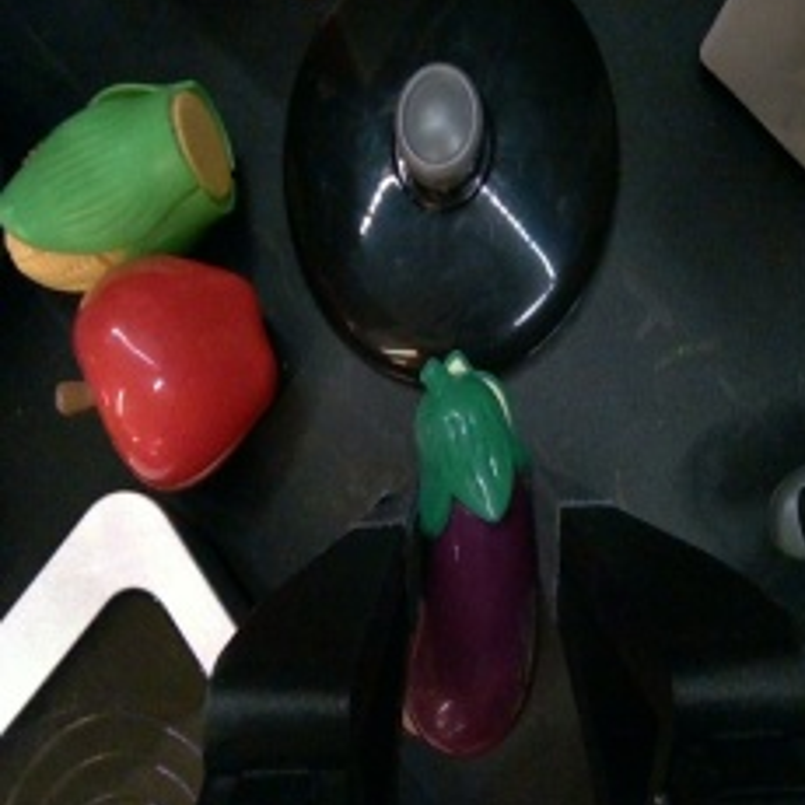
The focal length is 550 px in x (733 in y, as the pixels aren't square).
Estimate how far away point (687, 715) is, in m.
0.071
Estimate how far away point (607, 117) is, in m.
0.180
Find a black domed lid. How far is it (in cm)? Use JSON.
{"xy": [449, 173], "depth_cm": 16.6}
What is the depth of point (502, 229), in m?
0.178
